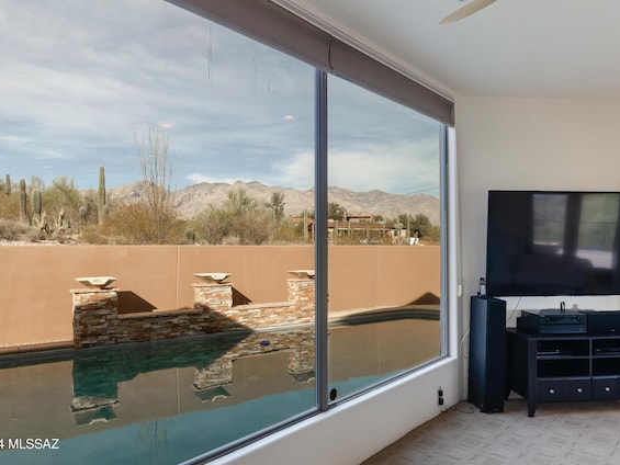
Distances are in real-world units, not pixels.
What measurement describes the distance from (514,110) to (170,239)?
3.40 metres

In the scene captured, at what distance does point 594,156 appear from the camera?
13.4ft

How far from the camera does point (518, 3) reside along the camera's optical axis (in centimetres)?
242

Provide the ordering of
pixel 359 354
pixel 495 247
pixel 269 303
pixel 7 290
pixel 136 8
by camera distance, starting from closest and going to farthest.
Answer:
pixel 7 290 → pixel 136 8 → pixel 269 303 → pixel 359 354 → pixel 495 247

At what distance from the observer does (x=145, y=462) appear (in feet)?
6.43

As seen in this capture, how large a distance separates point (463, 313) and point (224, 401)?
242cm

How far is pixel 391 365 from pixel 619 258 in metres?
2.21

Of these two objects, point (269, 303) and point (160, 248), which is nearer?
point (160, 248)

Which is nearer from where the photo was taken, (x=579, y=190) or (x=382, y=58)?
(x=382, y=58)

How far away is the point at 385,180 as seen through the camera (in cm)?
346

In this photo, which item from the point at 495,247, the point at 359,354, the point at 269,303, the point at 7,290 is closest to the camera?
the point at 7,290

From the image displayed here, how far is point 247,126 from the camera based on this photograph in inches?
95.7

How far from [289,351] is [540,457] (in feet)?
5.61

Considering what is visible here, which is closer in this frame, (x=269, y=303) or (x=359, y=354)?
(x=269, y=303)

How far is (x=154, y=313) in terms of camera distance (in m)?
2.04

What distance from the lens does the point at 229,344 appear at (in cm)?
238

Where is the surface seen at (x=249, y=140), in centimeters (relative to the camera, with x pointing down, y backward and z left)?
(-50, -244, 33)

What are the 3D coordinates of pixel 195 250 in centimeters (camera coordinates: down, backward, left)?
(9, -219, 55)

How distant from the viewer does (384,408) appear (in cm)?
298

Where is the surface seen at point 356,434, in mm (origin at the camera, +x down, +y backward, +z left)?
(1230, -2725, -280)

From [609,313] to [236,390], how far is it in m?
3.10

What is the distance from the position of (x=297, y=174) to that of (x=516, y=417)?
254 centimetres

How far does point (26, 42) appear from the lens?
161 centimetres
